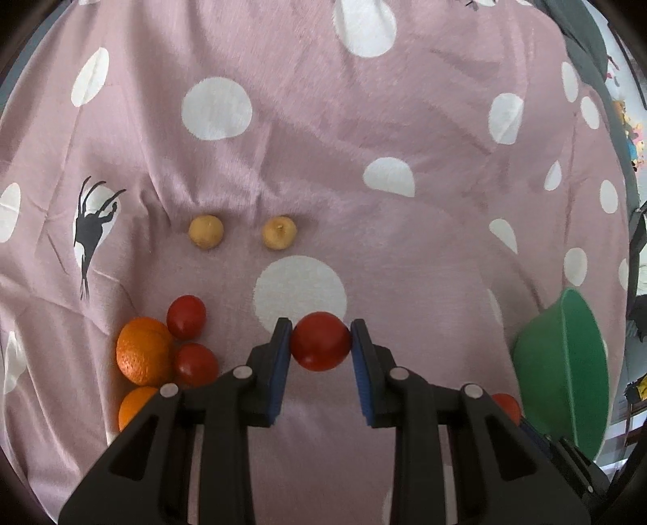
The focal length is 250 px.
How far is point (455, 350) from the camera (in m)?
0.180
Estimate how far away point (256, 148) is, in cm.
18.9
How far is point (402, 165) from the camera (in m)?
0.261
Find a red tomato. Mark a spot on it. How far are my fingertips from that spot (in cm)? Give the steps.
Where the fingertips would meet: at (323, 328), depth ≈ 13.1 cm
Red tomato: at (320, 343), depth ≈ 10.7 cm
Ahead = object depth − fingertip depth = 10.7 − 13.1 = -2.4 cm
Right of the fingertips ≈ -0.2 cm
Down from the fingertips ≈ 0.1 cm
Straight-line distance = √(ahead² + right² + down²) = √((-2.4)² + (-0.2)² + 0.1²) = 2.4 cm
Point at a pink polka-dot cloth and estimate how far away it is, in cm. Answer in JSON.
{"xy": [434, 148], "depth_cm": 24.2}
